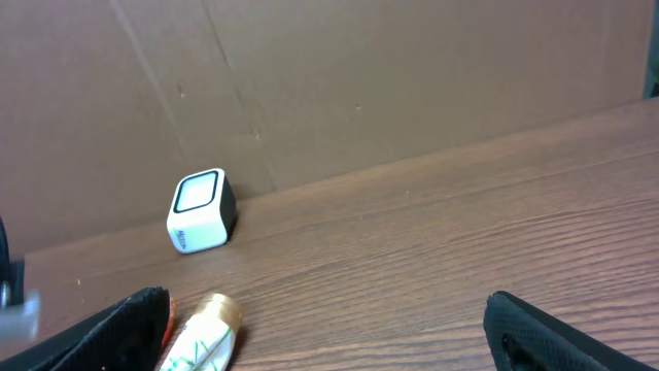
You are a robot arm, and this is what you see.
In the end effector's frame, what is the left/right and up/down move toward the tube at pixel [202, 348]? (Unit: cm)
Left: 10.8 centimetres and down: 17.7 centimetres.
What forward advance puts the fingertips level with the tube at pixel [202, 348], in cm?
12.9 centimetres.
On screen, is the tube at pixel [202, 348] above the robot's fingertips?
No.
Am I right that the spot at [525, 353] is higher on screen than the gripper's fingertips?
No.
